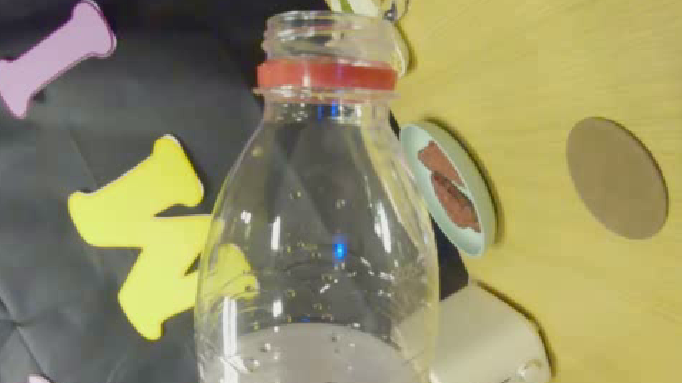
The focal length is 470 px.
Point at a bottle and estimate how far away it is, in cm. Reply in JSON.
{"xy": [316, 316], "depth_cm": 9.2}
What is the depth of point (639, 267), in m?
0.337
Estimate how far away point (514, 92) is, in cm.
38.9
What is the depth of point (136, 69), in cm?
77.8
